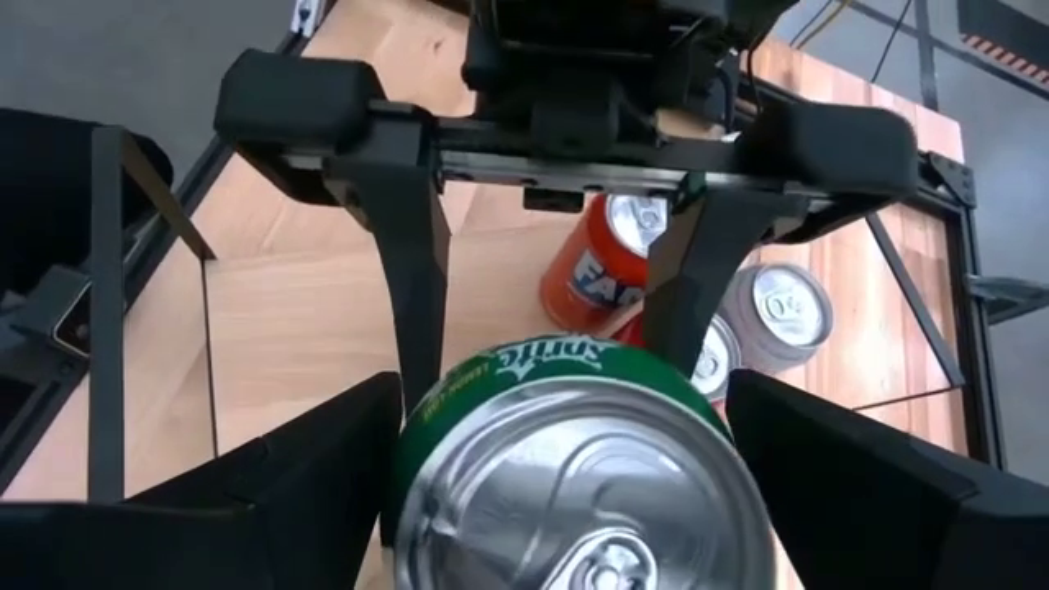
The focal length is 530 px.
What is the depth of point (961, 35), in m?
2.496
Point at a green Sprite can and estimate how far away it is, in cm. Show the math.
Pixel: (574, 484)
Endpoints: (397, 462), (741, 462)
Size in the image = 741 - 397 = 344 px
Actual size ≈ 5.0 cm
Depth = focal length · actual size / size in the image = 530 · 5.0 / 344 = 7.7 cm
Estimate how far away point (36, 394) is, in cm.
33.4
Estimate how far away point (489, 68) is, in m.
0.148
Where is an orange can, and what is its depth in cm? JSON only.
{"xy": [592, 284], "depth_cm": 32.6}
